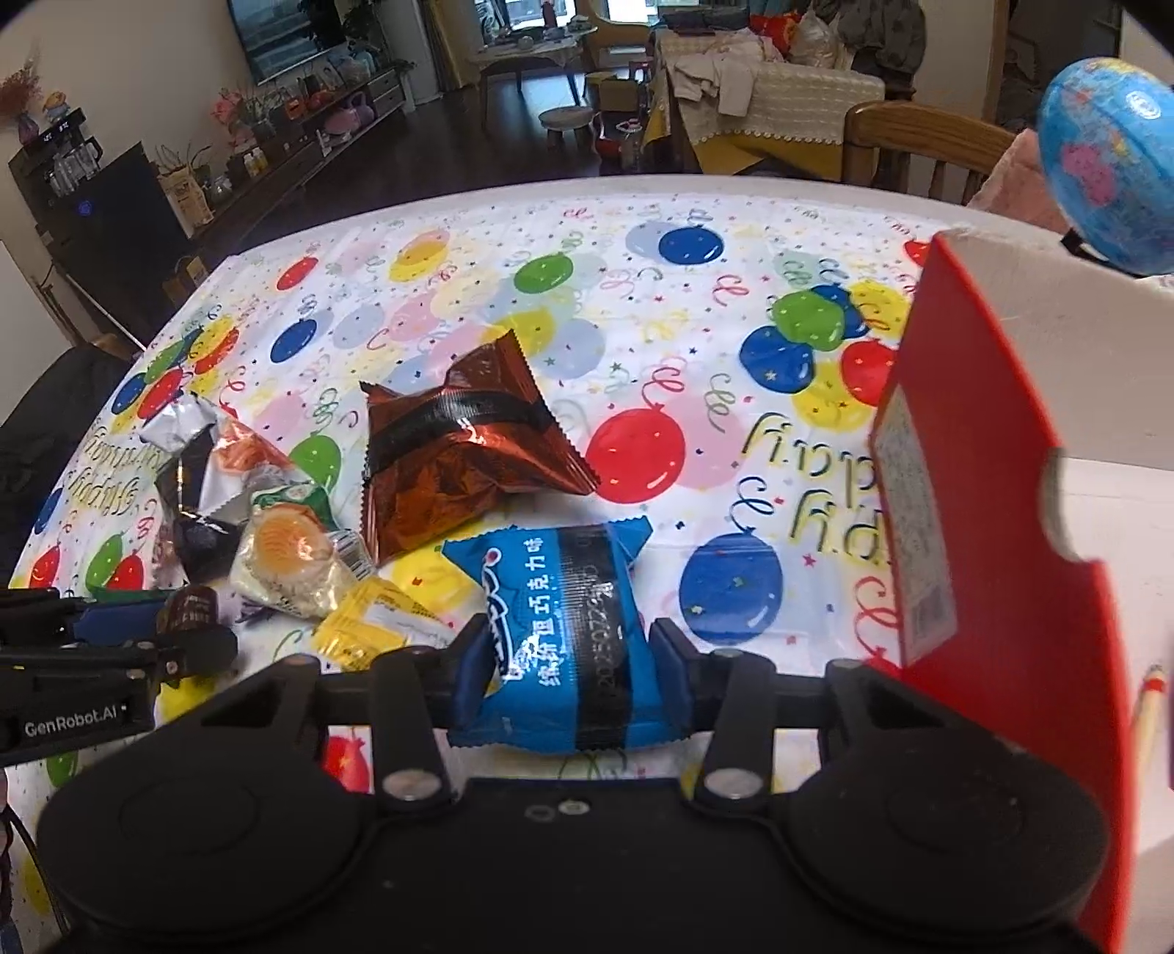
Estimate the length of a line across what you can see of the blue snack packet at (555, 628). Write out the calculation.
Physical span ≈ 5.9 cm
Endpoints: (548, 528), (565, 753)
Apparent span = √((565 − 548)² + (753 − 528)²) = 226 px
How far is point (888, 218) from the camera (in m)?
0.34
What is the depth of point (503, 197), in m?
0.41
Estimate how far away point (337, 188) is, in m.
2.49
